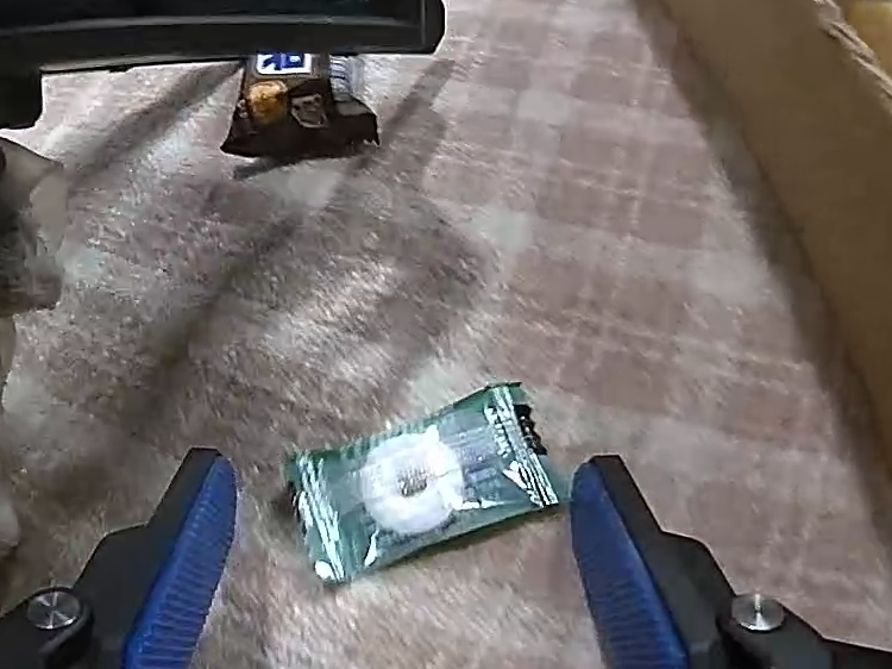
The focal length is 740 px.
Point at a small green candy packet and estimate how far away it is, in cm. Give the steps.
Pixel: (394, 494)
Edges: (301, 524), (540, 440)
Size in the image = sqrt((540 - 301)^2 + (524 - 440)^2) = 253 px
True size ≈ 4.5 cm
Distance = focal length * true size / size in the image = 740 * 4.5 / 253 = 13.2 cm
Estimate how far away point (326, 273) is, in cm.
15.8
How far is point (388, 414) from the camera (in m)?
0.137
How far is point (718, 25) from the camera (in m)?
0.139
